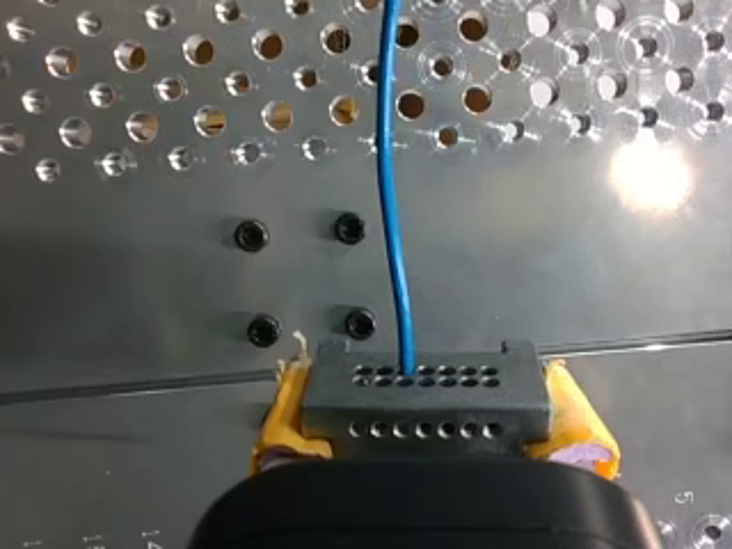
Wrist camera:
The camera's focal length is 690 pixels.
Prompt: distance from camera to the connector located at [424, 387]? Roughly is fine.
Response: 11 centimetres

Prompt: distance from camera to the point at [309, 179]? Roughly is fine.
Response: 21 centimetres

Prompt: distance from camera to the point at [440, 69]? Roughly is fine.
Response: 21 centimetres

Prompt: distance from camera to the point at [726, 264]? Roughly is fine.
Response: 21 centimetres

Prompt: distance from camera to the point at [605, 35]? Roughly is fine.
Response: 20 centimetres

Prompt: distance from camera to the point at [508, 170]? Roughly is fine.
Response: 21 centimetres

